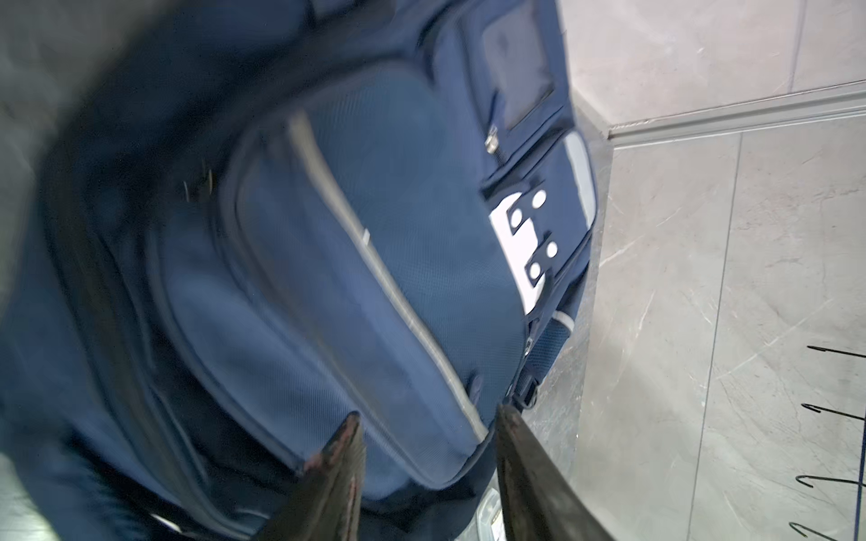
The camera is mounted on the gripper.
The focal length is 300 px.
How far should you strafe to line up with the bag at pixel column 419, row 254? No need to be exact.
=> left 5 mm
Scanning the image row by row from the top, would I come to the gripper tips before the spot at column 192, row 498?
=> yes
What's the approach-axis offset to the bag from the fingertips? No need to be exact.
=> roughly 92 mm
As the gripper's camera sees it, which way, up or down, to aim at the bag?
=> up
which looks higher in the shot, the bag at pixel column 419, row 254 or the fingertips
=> the bag at pixel column 419, row 254
